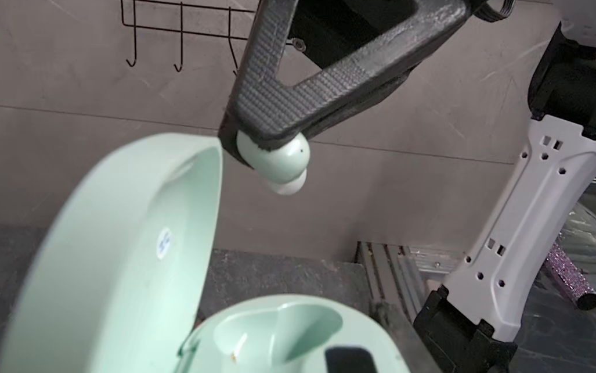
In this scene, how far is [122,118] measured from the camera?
65.2 cm

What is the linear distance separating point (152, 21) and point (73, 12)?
12.5 cm

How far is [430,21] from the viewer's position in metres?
0.11

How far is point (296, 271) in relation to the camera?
666 mm

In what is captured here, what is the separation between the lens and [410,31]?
0.11 m

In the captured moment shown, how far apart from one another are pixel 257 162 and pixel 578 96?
0.37 meters

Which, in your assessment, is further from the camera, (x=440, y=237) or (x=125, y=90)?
(x=440, y=237)

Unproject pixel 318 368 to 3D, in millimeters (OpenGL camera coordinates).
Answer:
(3, -28, -72)

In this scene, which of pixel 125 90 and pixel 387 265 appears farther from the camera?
pixel 387 265

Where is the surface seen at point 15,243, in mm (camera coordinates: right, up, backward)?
(-449, -80, -639)

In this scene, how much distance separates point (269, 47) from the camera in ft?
0.34

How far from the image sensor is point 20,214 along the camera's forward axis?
735 millimetres

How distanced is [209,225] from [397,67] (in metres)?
0.07

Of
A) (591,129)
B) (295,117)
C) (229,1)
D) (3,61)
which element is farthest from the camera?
(3,61)

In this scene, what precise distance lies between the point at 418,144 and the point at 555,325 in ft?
1.04

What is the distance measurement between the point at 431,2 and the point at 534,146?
12.33 inches

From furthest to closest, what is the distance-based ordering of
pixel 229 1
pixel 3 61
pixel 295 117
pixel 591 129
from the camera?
1. pixel 3 61
2. pixel 229 1
3. pixel 591 129
4. pixel 295 117

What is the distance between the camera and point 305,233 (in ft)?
2.46

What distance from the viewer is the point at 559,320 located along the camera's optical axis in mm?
638

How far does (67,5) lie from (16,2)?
0.264 ft

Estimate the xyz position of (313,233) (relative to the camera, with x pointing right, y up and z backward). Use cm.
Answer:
(2.8, -7.4, -74.8)

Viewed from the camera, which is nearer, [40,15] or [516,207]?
[516,207]

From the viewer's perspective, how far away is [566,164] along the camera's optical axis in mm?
351
